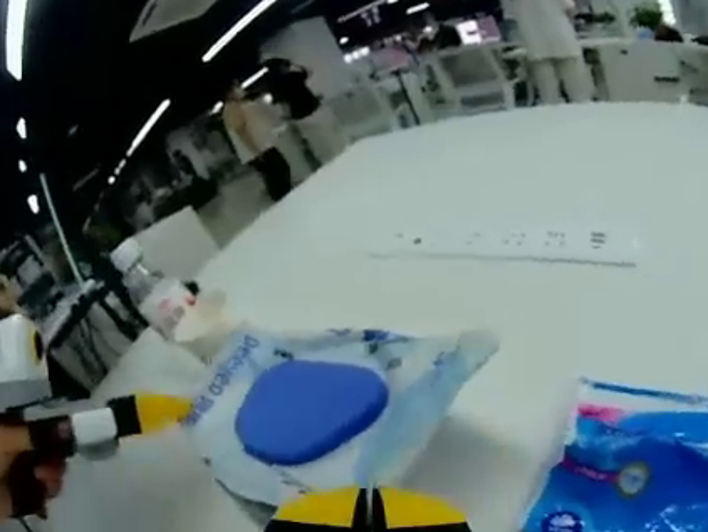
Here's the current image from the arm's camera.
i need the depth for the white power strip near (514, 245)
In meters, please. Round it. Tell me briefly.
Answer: Somewhere near 0.3 m.
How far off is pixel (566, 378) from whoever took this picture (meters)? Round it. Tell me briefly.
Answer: I'd say 0.2 m.
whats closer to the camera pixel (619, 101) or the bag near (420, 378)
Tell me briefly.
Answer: The bag near (420, 378) is closest.
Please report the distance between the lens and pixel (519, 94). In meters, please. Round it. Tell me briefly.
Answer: Approximately 2.2 m.
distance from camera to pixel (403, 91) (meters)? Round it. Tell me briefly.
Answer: Pixel (403, 91) sits about 3.2 m away.
